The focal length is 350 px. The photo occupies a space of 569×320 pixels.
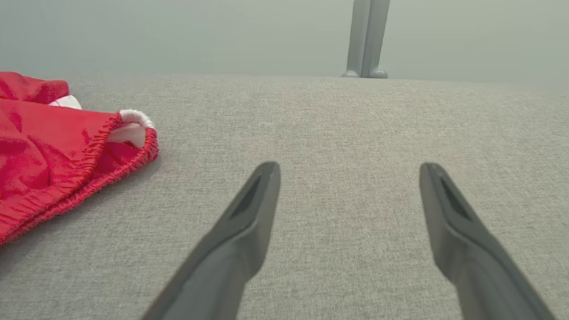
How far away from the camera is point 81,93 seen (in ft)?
1.118

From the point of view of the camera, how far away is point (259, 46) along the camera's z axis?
665mm

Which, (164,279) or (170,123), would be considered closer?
(164,279)

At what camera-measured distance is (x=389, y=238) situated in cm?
19.3

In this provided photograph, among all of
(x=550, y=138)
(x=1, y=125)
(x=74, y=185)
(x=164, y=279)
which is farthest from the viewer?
(x=550, y=138)

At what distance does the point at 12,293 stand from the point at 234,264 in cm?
15.7

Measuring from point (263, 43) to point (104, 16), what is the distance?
268 millimetres

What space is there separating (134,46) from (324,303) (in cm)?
63.4

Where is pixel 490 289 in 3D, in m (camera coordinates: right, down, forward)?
(0.039, 0.025, 0.062)

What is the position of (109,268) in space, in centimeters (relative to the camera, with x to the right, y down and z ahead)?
(-8.5, 5.4, 18.4)

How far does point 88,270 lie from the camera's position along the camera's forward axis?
184 mm

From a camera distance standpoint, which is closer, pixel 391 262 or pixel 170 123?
pixel 391 262

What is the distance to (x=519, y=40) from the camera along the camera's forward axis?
66.7cm

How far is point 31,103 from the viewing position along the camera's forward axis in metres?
0.266

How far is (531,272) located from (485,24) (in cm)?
64.3

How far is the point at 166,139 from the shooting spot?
26.9 cm

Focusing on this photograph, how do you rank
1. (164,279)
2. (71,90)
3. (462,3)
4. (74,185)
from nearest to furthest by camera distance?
(164,279)
(74,185)
(71,90)
(462,3)

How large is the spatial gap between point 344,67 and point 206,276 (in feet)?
2.211

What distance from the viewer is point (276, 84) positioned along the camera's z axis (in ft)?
1.203

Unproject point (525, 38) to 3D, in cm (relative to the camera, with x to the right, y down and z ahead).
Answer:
(50.9, -25.9, 66.5)

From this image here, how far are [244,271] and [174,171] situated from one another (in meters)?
0.173

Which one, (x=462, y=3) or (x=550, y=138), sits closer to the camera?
(x=550, y=138)

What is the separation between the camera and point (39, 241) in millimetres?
198
